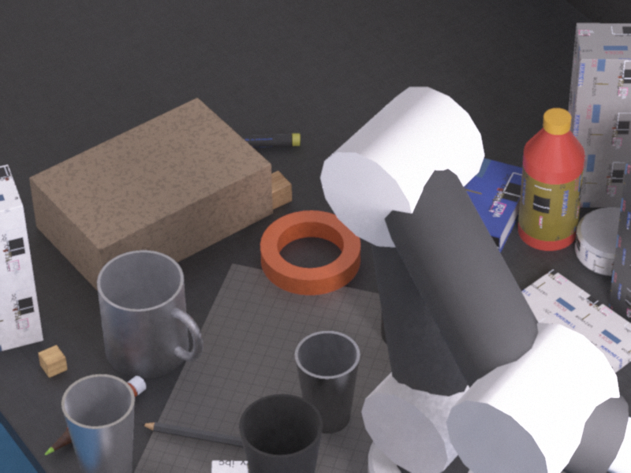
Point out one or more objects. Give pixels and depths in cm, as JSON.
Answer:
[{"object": "box", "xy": [602, 109], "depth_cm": 231.6}, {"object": "cube", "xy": [53, 361], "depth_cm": 222.4}]

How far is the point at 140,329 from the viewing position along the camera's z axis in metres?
2.179

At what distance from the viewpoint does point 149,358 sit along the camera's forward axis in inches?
87.02

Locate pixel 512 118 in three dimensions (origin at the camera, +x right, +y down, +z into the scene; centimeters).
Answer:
(24.1, -14.4, 253.6)

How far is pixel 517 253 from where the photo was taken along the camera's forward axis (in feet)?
7.762

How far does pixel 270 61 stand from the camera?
8.602 ft

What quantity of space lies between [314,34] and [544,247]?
0.481 meters

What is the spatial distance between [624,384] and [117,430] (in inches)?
21.84

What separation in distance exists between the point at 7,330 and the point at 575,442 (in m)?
0.768

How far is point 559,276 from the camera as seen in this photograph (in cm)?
231.7

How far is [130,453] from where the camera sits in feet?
6.897

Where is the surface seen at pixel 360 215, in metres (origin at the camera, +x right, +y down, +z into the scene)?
(0.040, -0.019, 1.850)

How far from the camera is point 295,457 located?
2.024 m

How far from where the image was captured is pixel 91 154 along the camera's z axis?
93.71 inches

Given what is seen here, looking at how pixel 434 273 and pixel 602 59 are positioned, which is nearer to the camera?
pixel 434 273

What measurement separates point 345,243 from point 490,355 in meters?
0.626

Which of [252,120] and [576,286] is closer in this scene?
[576,286]

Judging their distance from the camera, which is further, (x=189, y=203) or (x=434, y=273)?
(x=189, y=203)
